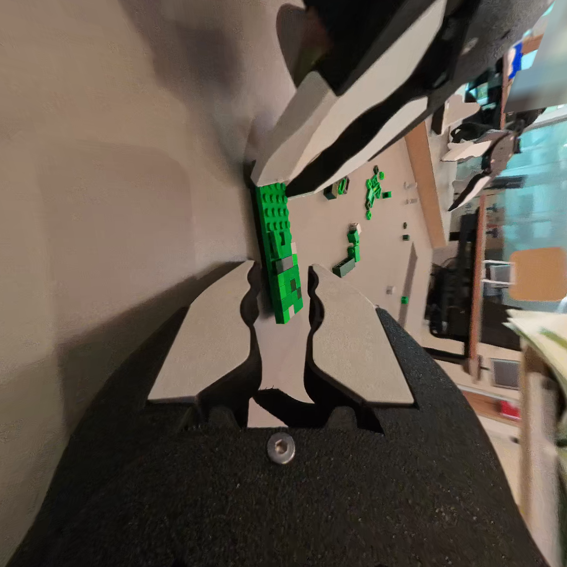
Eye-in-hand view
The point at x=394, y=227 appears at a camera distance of 36 cm.
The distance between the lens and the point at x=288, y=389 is 18 cm.
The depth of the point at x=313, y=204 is 19 cm.
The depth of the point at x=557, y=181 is 353 cm.
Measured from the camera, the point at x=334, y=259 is 22 cm away.
